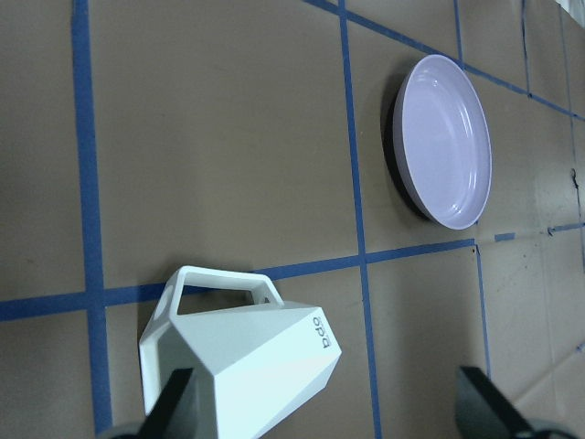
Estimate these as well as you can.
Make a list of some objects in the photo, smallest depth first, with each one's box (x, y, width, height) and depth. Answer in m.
- white angular mug: [140, 266, 201, 173], 0.220 m
- white round plate: [393, 55, 99, 175], 0.508 m

